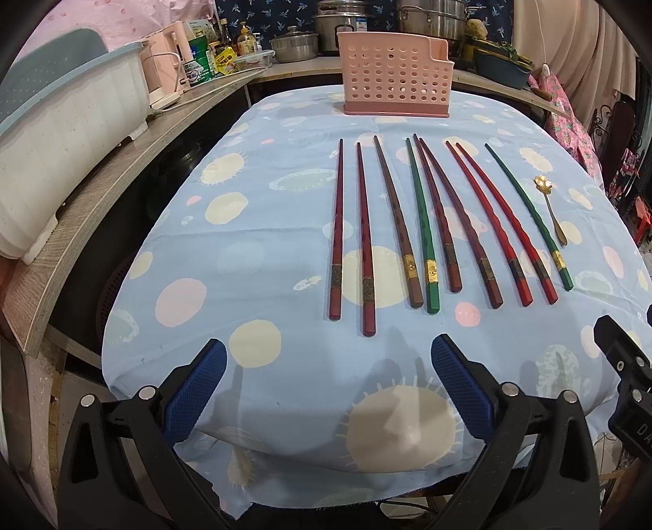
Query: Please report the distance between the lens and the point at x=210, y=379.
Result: The camera is 9.1 cm from the point at x=210, y=379.
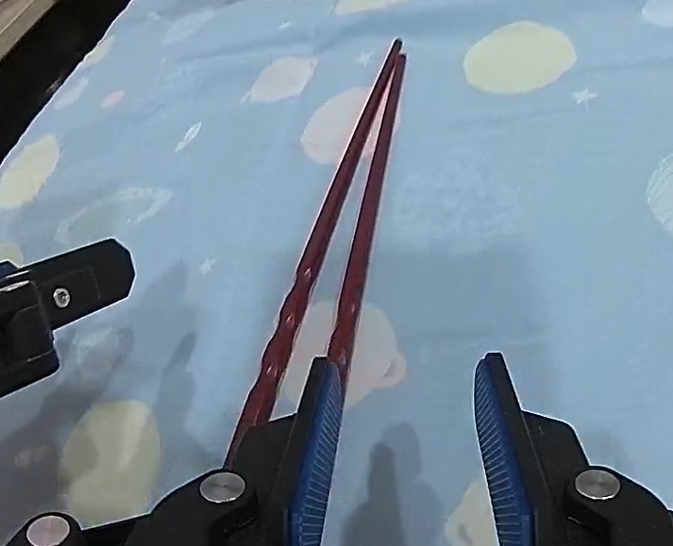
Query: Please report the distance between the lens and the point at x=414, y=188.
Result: The camera is 21.8 cm from the point at x=414, y=188.
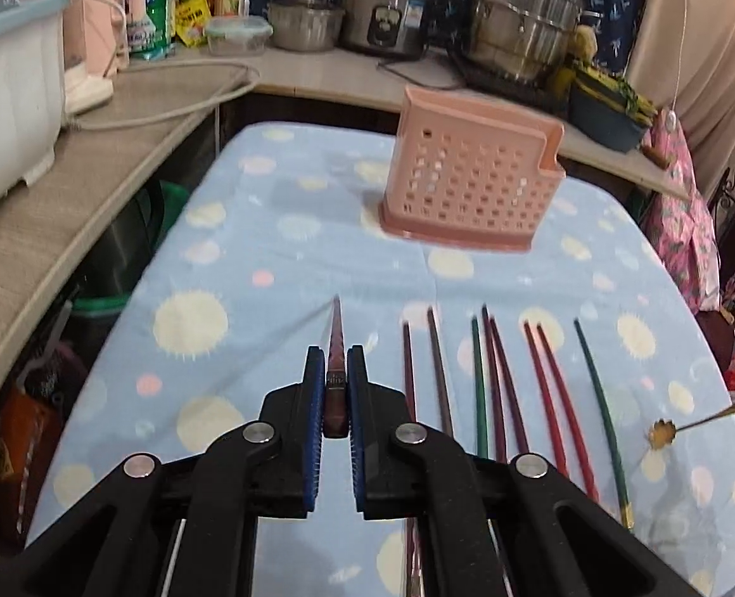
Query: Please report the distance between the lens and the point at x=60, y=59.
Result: The camera is 22.4 cm from the point at x=60, y=59.
